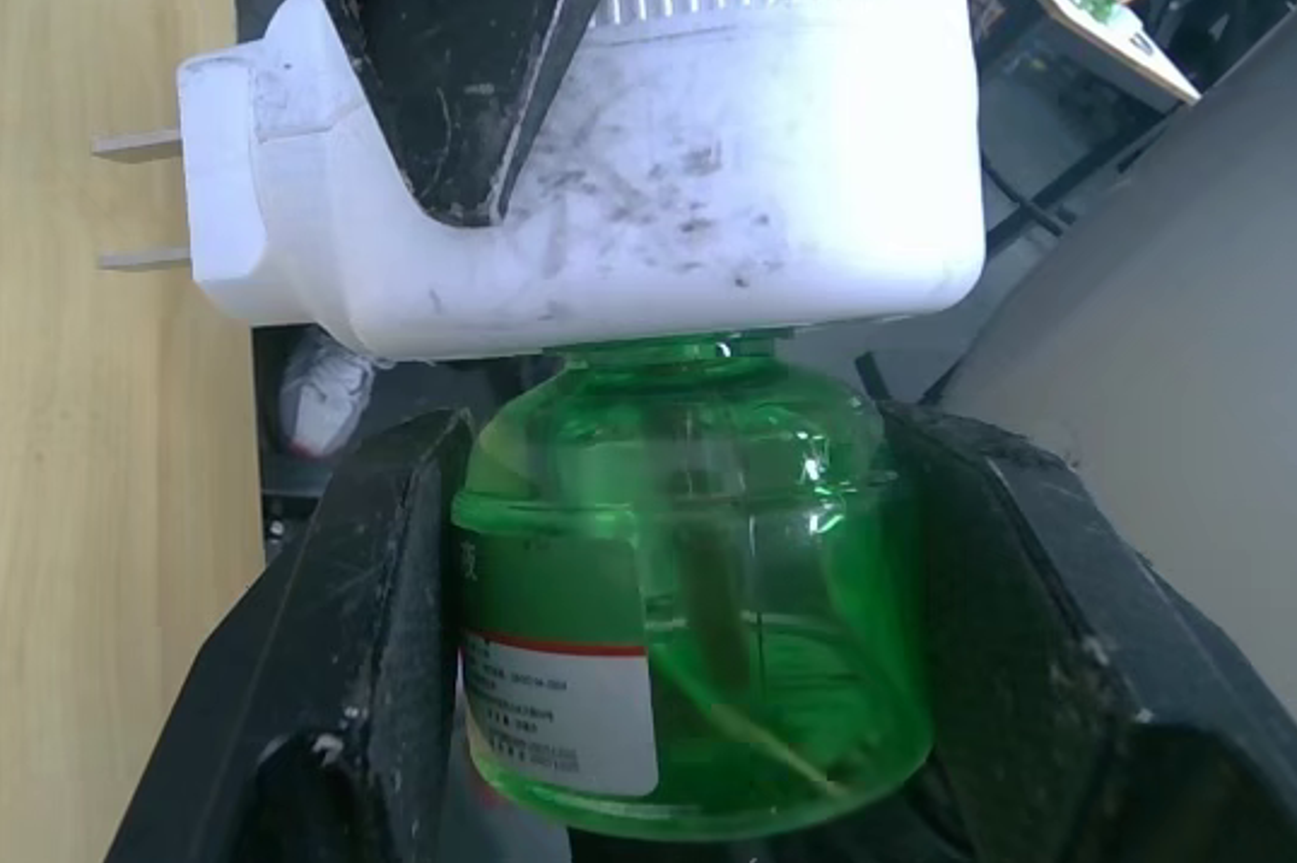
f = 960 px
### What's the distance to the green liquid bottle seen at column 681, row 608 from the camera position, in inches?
2.8 in

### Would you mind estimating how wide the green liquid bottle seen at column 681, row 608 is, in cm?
3.6 cm

